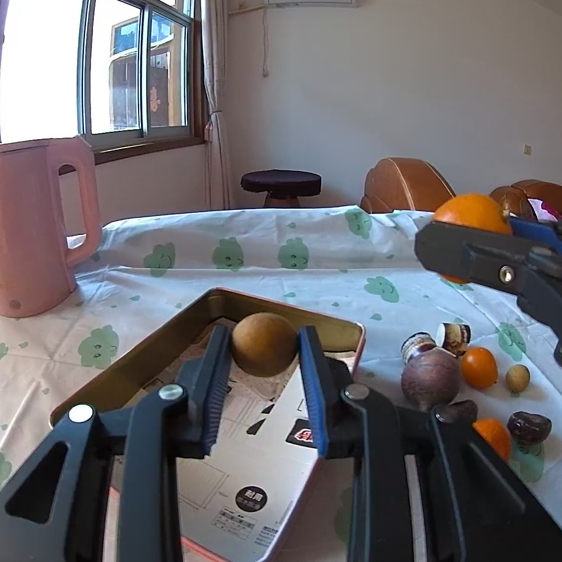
**Question:** If the pink kettle and the brown round fruit near x=263, y=339 swapped places, on which side of the brown round fruit near x=263, y=339 would the pink kettle then be in the image, left or right?
**Answer:** Right.

**Question:** If you stood in front of the camera, facing it, which way, left or right, would you turn your head to look straight at the pink kettle?
**Answer:** Right.

**Question:** Moving the pink kettle and the brown round fruit near x=263, y=339 only sideways so that one eclipses the other as seen from the camera, which gets eclipsed, the pink kettle or the brown round fruit near x=263, y=339?
**Answer:** The pink kettle.

